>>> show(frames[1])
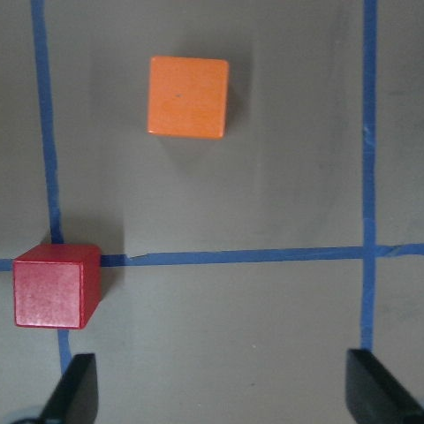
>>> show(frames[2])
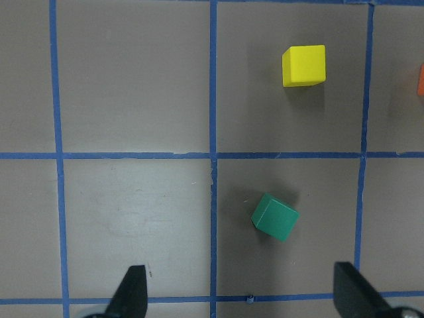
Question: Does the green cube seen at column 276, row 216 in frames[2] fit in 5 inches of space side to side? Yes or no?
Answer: Yes.

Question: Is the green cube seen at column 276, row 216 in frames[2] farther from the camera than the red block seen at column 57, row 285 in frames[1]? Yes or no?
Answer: Yes.

